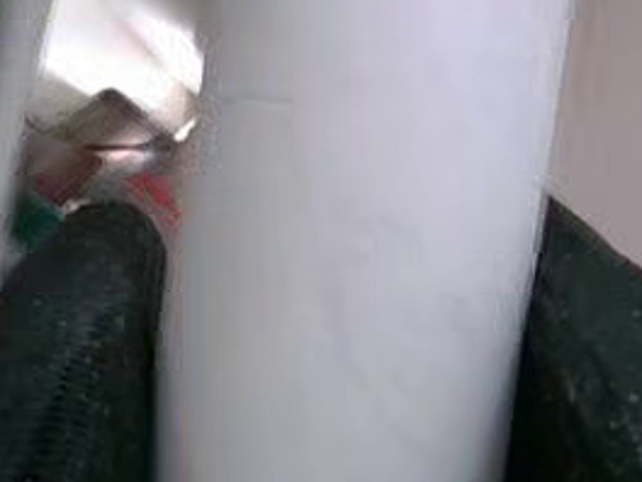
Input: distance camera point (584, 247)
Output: about 8.2 centimeters
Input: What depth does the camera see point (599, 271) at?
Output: about 7.9 centimeters
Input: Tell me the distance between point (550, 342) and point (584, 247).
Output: about 1.1 centimeters
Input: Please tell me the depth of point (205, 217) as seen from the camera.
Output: about 7.6 centimeters
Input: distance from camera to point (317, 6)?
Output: about 6.9 centimeters
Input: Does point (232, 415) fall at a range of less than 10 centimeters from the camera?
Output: yes
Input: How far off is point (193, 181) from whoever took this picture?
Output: about 7.8 centimeters
